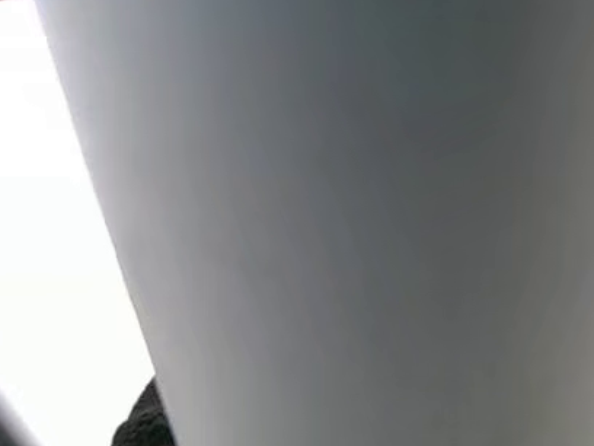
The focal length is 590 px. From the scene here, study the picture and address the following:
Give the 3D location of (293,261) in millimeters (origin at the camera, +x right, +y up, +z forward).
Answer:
(0, -3, 46)

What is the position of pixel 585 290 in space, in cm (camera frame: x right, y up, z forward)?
(2.4, -0.6, 4.7)

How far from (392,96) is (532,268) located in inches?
0.70

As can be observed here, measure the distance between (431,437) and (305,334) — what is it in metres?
0.015

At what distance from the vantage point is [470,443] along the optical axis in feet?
0.170

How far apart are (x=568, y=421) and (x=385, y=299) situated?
0.074ft

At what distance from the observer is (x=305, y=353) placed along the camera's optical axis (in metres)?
0.049

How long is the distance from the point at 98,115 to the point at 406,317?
30mm

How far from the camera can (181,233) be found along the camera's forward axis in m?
0.049

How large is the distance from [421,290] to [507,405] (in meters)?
0.014

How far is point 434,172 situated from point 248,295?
0.018 meters

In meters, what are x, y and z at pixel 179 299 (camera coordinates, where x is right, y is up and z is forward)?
(-0.010, -0.007, 0.053)

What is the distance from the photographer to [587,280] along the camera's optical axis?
0.153 ft

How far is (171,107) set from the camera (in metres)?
0.044

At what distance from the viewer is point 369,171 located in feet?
0.139

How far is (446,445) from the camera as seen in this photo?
5.2cm

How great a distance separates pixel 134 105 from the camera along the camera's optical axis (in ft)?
0.149

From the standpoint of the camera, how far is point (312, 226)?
0.146 feet
